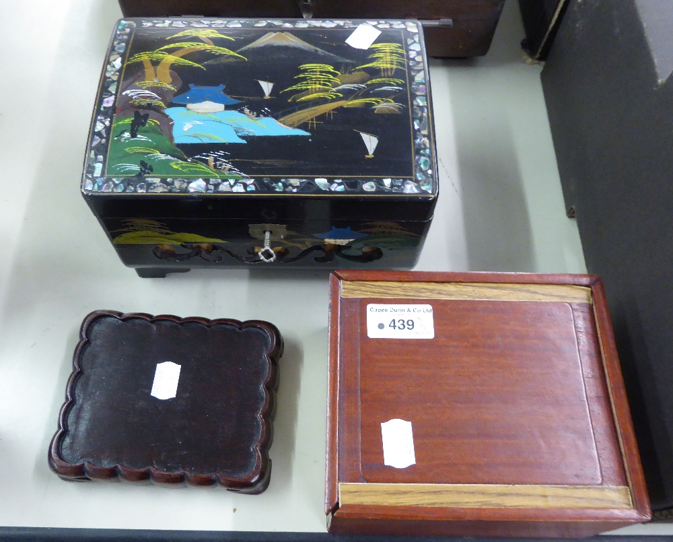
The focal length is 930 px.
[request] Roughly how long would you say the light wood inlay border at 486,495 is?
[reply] Approx. 16.9 cm
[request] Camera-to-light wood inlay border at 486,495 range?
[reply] Approx. 54.6 cm
